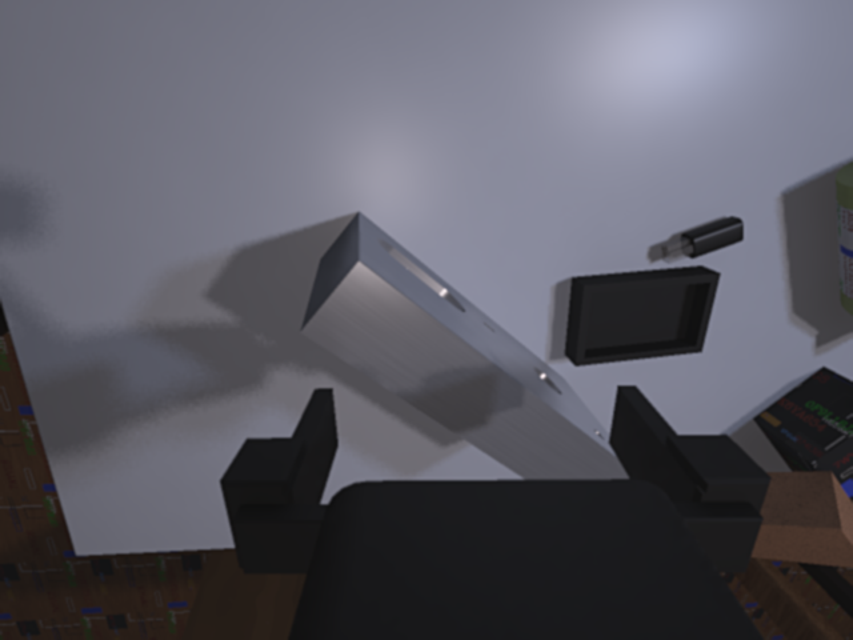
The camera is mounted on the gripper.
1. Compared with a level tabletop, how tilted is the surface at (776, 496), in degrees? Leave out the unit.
90
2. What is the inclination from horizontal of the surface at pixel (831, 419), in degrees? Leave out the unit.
90
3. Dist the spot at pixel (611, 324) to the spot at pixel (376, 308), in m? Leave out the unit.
0.19
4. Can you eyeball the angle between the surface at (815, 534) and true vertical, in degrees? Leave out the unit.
51
